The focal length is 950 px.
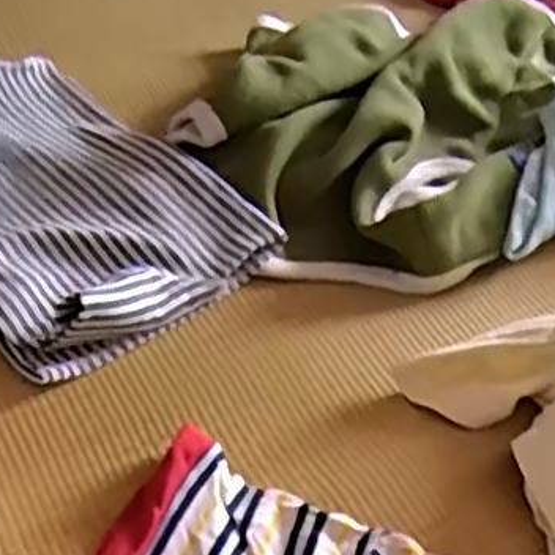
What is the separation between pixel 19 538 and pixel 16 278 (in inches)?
7.28

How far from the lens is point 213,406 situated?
568 mm

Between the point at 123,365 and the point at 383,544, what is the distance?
0.630ft

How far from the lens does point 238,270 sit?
0.63 metres

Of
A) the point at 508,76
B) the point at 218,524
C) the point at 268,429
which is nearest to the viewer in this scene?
the point at 218,524

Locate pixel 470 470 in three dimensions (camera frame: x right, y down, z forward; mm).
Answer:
(110, 111, 554)

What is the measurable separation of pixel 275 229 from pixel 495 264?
0.508ft

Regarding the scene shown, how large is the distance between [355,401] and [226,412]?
0.08 meters

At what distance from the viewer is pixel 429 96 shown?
76.1 centimetres

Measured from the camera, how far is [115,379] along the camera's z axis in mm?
573

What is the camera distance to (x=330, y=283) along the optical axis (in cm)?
65.5

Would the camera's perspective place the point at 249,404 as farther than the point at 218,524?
Yes

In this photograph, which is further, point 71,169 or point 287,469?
point 71,169

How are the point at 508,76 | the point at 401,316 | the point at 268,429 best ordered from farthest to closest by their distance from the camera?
the point at 508,76 → the point at 401,316 → the point at 268,429

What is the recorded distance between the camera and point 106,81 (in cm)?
109.7

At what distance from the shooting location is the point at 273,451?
1.814 ft

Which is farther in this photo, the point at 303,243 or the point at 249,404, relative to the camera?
the point at 303,243

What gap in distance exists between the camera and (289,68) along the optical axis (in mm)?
708

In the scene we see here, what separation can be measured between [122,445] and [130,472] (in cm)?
1.8

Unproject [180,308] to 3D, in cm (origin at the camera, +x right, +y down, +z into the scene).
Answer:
(-6.2, 2.0, 60.5)

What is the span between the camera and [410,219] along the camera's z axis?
64.2 centimetres

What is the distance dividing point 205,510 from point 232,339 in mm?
135

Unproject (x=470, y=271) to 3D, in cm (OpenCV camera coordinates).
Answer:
(13.1, -0.3, 66.5)
